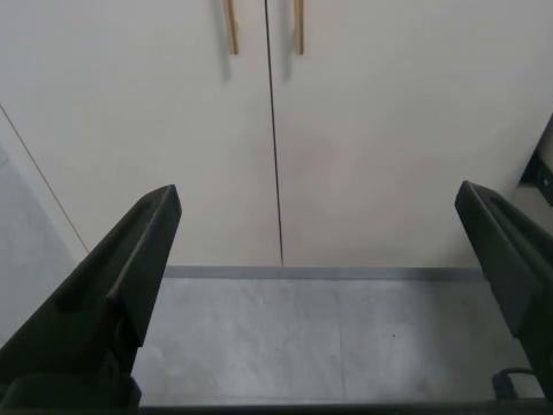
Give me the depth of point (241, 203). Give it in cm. 70.3 centimetres
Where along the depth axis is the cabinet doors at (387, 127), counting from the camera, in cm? 57.7 centimetres
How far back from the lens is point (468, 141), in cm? 58.5 centimetres
